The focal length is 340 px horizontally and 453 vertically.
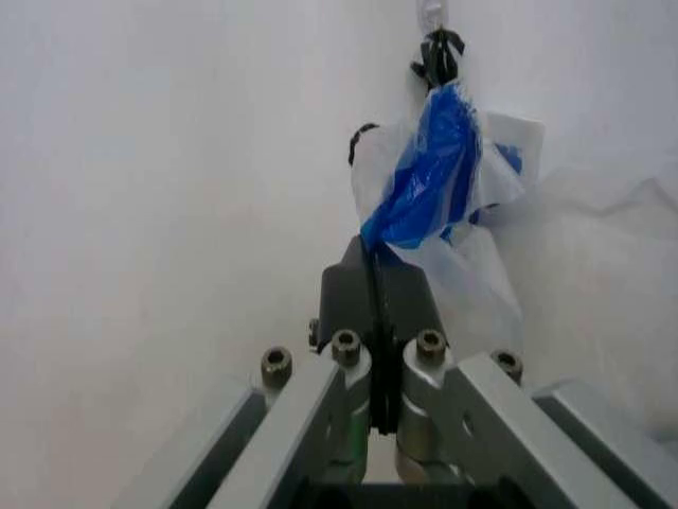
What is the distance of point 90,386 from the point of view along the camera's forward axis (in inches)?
19.83

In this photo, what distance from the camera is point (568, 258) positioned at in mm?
528

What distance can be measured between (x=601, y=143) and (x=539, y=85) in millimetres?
120

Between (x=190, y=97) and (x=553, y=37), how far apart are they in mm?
479

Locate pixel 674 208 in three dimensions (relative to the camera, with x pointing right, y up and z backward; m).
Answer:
(0.520, 0.057, -0.525)

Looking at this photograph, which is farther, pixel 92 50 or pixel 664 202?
pixel 664 202

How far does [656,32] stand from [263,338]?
631 millimetres

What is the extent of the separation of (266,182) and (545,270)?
433 mm

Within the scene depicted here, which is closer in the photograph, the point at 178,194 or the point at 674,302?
the point at 178,194

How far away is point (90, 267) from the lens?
466mm

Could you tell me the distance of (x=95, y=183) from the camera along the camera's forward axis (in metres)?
0.443

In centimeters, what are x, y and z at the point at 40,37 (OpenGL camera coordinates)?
(-34.7, 19.4, -40.2)

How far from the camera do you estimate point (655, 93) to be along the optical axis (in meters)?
0.483

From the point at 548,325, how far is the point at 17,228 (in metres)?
0.776

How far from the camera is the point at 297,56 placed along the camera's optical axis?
1.415ft

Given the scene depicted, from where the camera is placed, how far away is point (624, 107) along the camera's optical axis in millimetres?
483

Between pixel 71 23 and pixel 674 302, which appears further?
pixel 674 302

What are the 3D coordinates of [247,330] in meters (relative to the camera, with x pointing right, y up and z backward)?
(-0.130, -0.080, -0.504)

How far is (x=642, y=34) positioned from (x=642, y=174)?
0.147m

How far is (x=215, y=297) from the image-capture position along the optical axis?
1.607 feet

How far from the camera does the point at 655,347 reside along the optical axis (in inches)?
22.75
